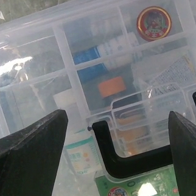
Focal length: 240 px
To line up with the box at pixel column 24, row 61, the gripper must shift left.
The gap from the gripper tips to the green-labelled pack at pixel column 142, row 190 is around 54 millimeters.
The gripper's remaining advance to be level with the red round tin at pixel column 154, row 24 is 60 millimeters.
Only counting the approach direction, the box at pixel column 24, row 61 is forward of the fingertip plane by 32 millimeters.
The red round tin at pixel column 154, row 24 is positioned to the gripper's right.
